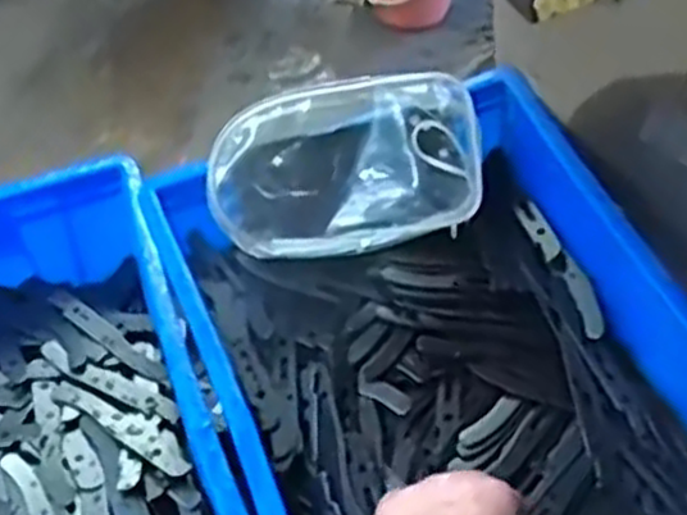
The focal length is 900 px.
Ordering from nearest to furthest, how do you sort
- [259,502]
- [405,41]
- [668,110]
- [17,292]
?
1. [259,502]
2. [668,110]
3. [17,292]
4. [405,41]

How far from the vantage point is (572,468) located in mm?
595

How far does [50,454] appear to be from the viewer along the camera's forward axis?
23.34 inches

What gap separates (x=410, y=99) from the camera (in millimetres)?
649

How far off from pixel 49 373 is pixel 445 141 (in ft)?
1.077

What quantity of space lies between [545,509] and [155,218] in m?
0.335

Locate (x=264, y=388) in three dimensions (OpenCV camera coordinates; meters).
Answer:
(-0.053, 0.088, 0.602)

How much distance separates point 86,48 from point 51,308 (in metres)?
1.600

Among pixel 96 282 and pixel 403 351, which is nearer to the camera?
pixel 403 351

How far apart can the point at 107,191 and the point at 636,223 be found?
40.0 cm

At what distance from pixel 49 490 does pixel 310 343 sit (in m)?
0.199

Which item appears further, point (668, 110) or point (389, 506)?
point (668, 110)

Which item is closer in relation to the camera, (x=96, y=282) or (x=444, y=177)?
(x=444, y=177)

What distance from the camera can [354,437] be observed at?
1.957 ft

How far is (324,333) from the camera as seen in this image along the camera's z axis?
64.9 cm

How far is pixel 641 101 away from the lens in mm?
570

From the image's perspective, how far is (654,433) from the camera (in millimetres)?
597

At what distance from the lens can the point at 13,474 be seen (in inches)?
22.82

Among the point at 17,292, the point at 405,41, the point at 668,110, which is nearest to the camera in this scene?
the point at 668,110

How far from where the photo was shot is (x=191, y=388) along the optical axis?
21.72 inches

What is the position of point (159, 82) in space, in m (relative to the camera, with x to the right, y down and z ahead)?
(-0.454, -0.432, 2.217)

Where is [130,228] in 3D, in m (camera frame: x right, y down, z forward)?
(-0.175, -0.024, 0.733)

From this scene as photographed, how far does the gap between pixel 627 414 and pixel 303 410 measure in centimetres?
21.5
